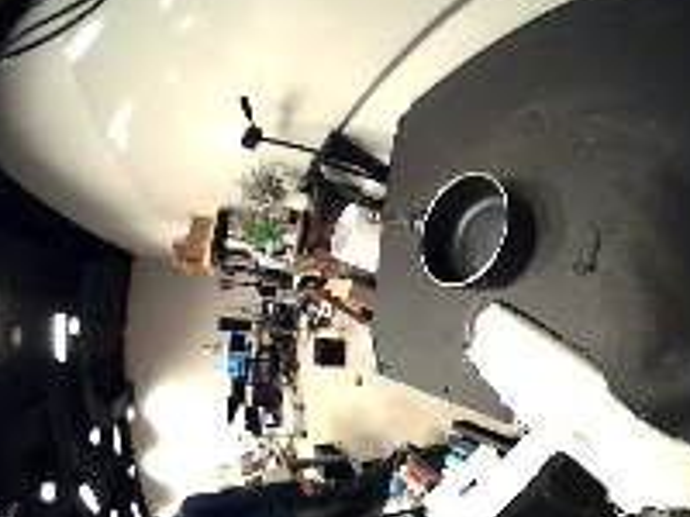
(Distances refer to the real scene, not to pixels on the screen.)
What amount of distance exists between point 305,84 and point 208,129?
607 millimetres

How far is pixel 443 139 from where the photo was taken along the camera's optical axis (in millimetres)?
652

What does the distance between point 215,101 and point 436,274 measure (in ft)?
3.82

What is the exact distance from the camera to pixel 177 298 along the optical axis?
5547mm

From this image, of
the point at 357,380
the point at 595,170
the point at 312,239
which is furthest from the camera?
the point at 357,380

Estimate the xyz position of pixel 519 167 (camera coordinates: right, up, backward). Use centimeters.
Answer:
(30.6, 18.0, -40.8)

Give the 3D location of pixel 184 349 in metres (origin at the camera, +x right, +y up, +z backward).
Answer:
(-3.621, -1.847, -5.311)

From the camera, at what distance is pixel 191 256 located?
2.38 m

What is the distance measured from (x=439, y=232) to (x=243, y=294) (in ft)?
20.34

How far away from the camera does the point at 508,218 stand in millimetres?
319

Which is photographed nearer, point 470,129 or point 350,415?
point 470,129

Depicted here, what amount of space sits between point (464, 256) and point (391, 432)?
6.783 ft

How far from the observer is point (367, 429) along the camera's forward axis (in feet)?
7.48

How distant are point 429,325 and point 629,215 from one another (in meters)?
0.43

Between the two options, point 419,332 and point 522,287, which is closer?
point 522,287

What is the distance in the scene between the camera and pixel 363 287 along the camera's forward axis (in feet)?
6.52

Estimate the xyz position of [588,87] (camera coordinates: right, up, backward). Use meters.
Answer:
(0.387, 0.323, -0.288)

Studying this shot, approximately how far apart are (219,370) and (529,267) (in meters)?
6.47

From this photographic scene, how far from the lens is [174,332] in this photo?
5.33 m

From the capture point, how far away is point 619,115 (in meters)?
0.24

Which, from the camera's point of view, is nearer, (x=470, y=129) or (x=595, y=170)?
(x=595, y=170)

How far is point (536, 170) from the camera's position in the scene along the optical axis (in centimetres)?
37.3

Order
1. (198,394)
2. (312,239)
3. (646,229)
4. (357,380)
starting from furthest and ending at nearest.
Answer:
(198,394) > (357,380) > (312,239) > (646,229)
